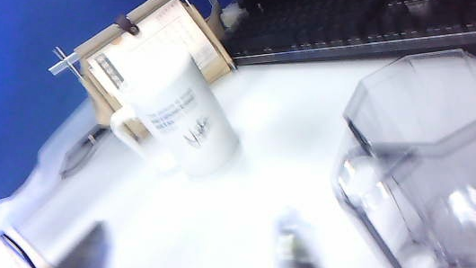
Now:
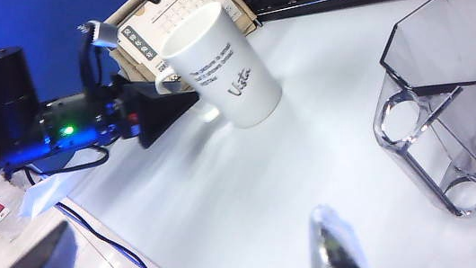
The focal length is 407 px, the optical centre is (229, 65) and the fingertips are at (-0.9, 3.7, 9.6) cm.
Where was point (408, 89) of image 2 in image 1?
[366, 144]
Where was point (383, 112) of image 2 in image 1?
[342, 165]
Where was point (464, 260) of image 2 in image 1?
out of view
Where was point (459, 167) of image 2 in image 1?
[417, 241]
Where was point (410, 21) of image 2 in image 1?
[375, 79]
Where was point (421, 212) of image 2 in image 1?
out of view
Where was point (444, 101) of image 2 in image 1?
[399, 158]
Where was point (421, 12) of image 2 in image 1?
[386, 71]
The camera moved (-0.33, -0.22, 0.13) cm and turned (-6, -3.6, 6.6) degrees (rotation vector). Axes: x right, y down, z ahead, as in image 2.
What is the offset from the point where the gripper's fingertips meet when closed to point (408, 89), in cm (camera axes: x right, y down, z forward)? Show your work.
In image 1: (366, 144)
Lens distortion: small
Without the rotation = (366, 144) rotated by (6, 3.6, -6.6) degrees = (399, 84)
Parallax in x = 399 − 408 = -9 px, too small to triangulate
Depth ≈ 20.3 cm
Right of the camera = (x − centre x) × depth ÷ focal length = (408 − 229) × 20.3 ÷ 407 = 8.9 cm
Down from the camera = (y − centre y) × depth ÷ focal length = (89 − 65) × 20.3 ÷ 407 = 1.2 cm
Offset = (right, down, depth) − fingertips = (8.9, 1.2, 20.3) − (-0.9, 3.7, 9.6) = (9.8, -2.5, 10.7) cm
Would the fingertips close on that exact spot? no
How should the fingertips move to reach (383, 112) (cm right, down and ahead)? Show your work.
In image 1: (342, 165)
Lens distortion: small
Without the rotation = (342, 165) rotated by (6, 3.6, -6.6) degrees = (376, 107)
Parallax in x = 376 − 383 = -7 px, too small to triangulate
Depth ≈ 20.8 cm
Right of the camera = (x − centre x) × depth ÷ focal length = (383 − 229) × 20.8 ÷ 407 = 7.9 cm
Down from the camera = (y − centre y) × depth ÷ focal length = (112 − 65) × 20.8 ÷ 407 = 2.4 cm
Offset = (right, down, depth) − fingertips = (7.9, 2.4, 20.8) − (-0.9, 3.7, 9.6) = (8.8, -1.3, 11.2) cm
Would the fingertips close on that exact spot? no
